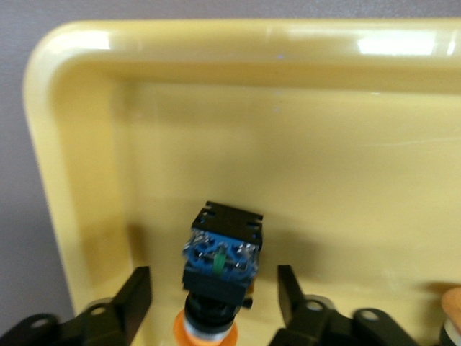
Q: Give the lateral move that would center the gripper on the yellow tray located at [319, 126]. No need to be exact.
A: Right 5 cm.
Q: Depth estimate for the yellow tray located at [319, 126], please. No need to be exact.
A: Around 13 cm.
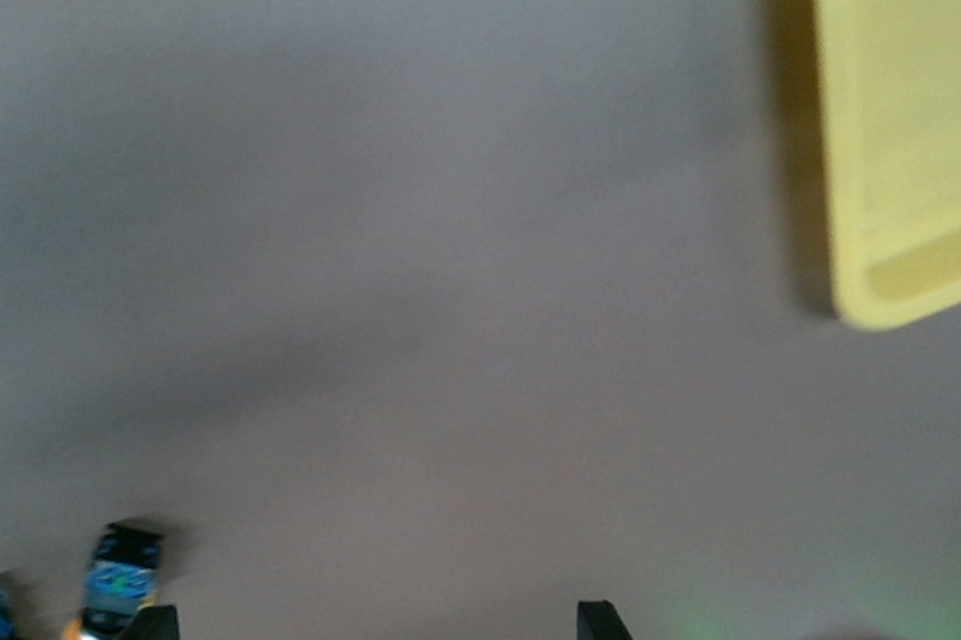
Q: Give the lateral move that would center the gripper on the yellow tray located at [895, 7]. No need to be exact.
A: Right 23 cm.
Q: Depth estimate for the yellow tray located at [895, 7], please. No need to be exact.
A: Around 30 cm.
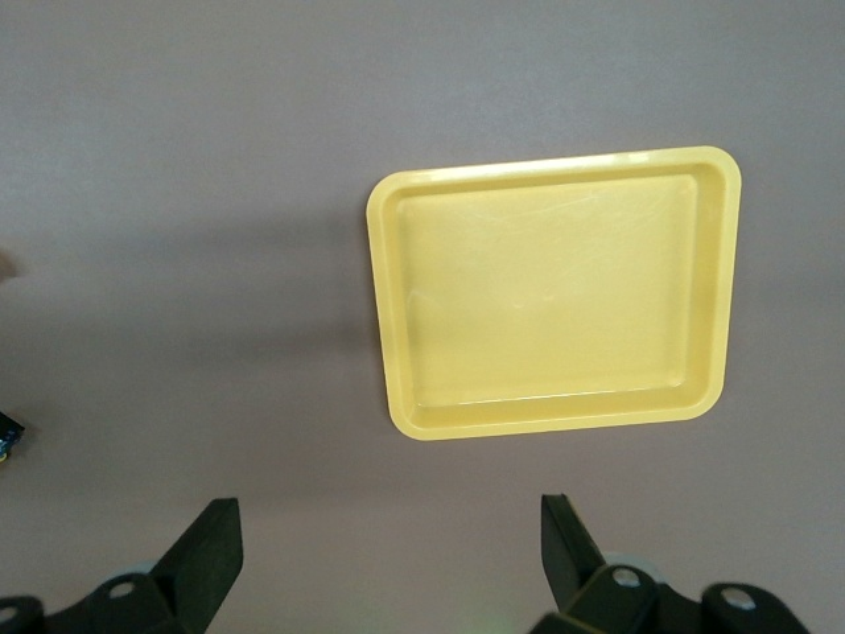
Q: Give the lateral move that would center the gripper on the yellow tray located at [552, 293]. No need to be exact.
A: Right 14 cm.
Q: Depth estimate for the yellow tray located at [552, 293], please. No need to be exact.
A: Around 50 cm.
